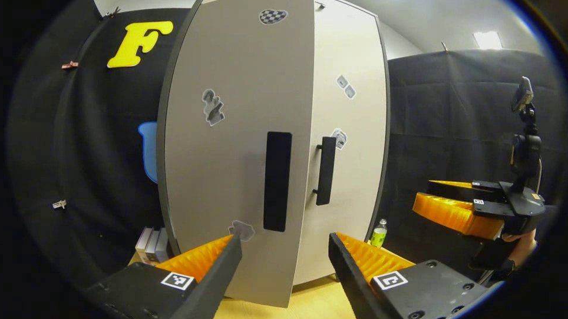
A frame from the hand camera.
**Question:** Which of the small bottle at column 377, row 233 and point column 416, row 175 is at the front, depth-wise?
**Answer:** The small bottle at column 377, row 233 is the nearer one.

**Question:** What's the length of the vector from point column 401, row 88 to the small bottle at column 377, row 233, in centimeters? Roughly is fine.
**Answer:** That's roughly 111 centimeters.

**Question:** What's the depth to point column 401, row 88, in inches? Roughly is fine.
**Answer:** About 42 inches.

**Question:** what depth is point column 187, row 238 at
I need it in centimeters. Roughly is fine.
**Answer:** 34 centimeters or so.

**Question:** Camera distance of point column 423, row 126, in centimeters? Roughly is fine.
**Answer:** About 93 centimeters from the camera.

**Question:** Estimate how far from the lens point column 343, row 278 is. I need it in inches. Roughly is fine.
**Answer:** The depth is 4 inches.

